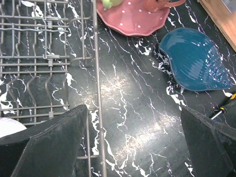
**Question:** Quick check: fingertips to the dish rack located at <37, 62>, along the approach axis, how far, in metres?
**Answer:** 0.166 m.

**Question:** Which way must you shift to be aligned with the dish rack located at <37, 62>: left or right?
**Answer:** Left.

